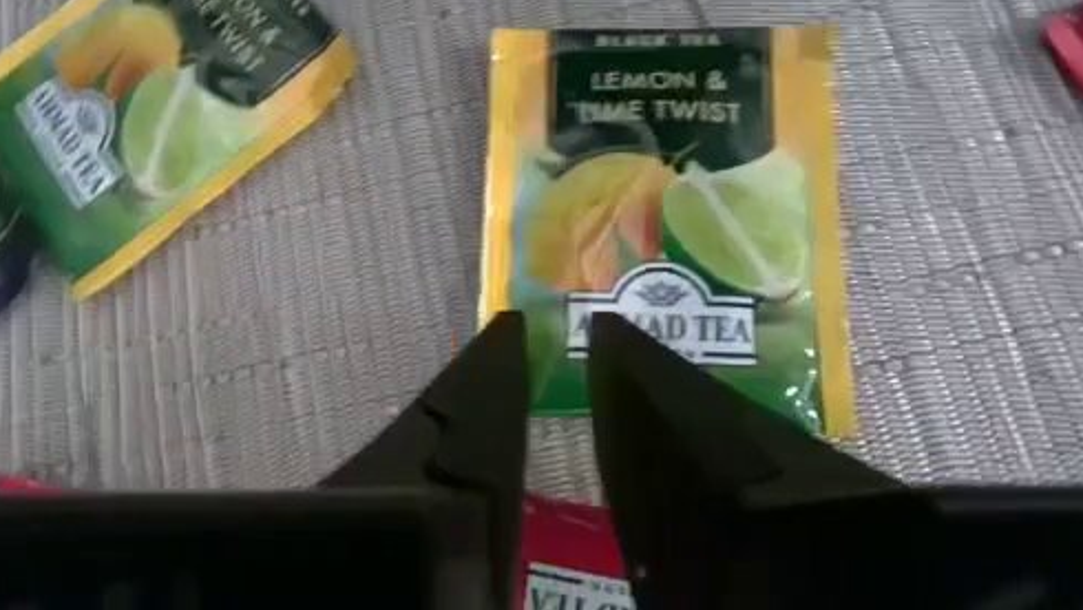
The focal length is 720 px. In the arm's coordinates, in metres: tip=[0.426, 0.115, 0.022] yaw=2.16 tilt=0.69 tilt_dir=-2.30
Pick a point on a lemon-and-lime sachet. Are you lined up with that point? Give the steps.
Lemon-and-lime sachet: pixel (666, 237)
Where the gripper would land if lowered vertically: (572, 345)
Gap right in the picture ≈ 0.017 m
Gap up in the picture ≈ 0.019 m
Picture right, in the arm's axes = (cos(yaw), sin(yaw)) = (cos(2.16), sin(2.16)) = (-0.556, 0.831)
Picture up, in the arm's axes = (-sin(yaw), cos(yaw)) = (-0.831, -0.556)
Move = gap right × picture right + gap up × picture up = 0.017 × (-0.556, 0.831) + 0.019 × (-0.831, -0.556) = (-0.025, 0.004) m
New position = tip + move = (0.426, 0.115) + (-0.025, 0.004) = (0.401, 0.119) m
Length of the move = √((-0.025)² + 0.004²) = 0.025 m
Lined up (within 0.02 m)? 0.025 ≥ 0.02, so no
